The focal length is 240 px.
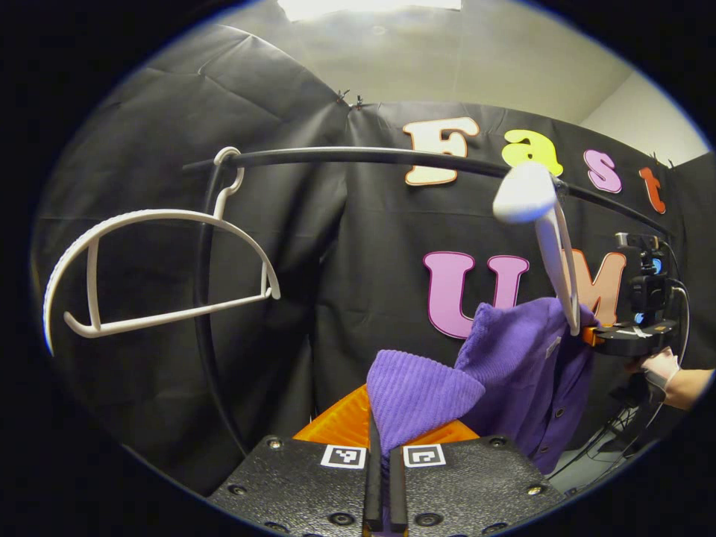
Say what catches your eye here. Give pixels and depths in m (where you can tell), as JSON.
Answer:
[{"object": "black rail", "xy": [371, 156], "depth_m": 0.195}, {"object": "white hanger", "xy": [542, 223]}, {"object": "purple knit garment", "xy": [505, 359]}]

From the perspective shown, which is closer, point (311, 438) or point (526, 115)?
point (311, 438)

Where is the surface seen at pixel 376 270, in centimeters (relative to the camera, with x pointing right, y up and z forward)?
(5.2, -0.6, 68.6)

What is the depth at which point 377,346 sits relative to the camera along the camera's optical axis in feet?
2.154

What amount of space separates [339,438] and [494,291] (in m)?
0.621

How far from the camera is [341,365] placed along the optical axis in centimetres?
68.5

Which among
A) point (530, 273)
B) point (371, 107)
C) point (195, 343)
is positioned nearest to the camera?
point (195, 343)

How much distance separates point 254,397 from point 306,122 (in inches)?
35.12

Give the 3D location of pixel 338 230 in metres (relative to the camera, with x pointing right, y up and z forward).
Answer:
(-0.061, 0.136, 0.738)

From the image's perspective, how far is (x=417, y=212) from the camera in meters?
0.669

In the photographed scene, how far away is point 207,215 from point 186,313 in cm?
10.0

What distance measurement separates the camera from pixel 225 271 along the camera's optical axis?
0.434m

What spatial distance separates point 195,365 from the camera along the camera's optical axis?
36.1cm

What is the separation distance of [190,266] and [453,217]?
66.4 centimetres

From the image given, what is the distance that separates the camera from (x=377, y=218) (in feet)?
2.323

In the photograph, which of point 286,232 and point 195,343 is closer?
point 195,343

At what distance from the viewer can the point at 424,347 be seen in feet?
2.010

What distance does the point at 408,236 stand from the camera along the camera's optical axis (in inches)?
26.27
